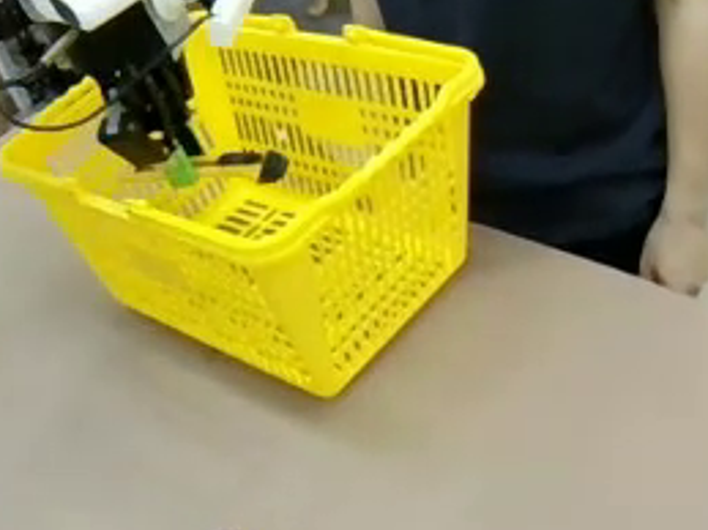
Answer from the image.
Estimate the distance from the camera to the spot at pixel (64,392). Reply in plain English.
33.4 inches, roughly.
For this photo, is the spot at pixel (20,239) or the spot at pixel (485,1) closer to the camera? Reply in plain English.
The spot at pixel (485,1) is closer to the camera.
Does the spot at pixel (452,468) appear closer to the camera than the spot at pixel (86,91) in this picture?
Yes.
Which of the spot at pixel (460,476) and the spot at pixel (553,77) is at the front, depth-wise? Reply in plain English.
The spot at pixel (460,476), it seems.
